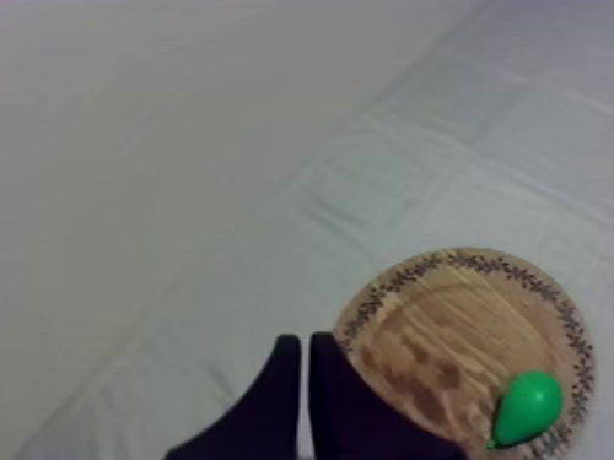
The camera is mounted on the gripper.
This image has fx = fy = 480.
> Where along the depth axis is pixel (434, 420), counting from the camera?
0.493 meters
> Which sits further from the lens, pixel (316, 140) or pixel (399, 249)?
Pixel (316, 140)
> So how far away from us is pixel (247, 363) in this picture?
0.611 meters
